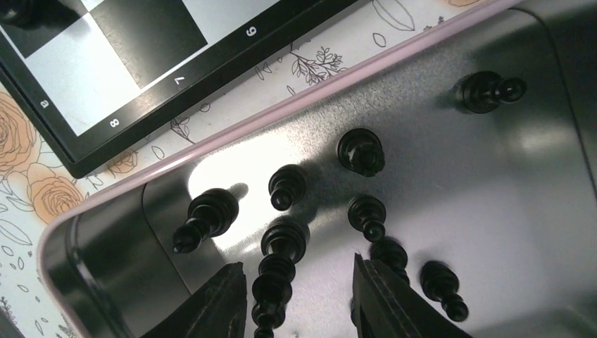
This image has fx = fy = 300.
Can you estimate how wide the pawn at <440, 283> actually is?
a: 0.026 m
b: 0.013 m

b: 0.013 m

